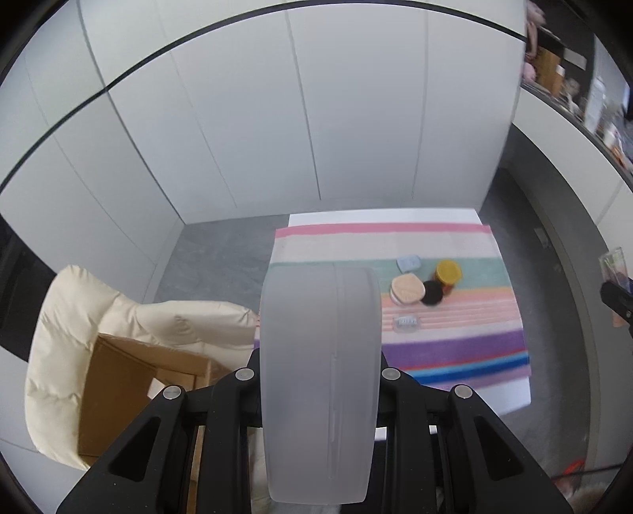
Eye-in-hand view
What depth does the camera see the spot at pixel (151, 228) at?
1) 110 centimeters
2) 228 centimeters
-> 1
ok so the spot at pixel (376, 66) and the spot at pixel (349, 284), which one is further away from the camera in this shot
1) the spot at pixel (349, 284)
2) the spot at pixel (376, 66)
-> 2
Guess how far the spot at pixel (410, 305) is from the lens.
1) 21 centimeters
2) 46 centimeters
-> 2
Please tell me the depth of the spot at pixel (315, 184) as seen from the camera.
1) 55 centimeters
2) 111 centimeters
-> 2
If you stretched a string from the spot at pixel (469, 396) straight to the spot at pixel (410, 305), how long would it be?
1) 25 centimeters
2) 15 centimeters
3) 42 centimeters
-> 3
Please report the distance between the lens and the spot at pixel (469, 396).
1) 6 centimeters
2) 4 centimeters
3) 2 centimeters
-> 1
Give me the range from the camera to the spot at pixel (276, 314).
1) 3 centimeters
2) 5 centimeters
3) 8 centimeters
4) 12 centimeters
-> 3
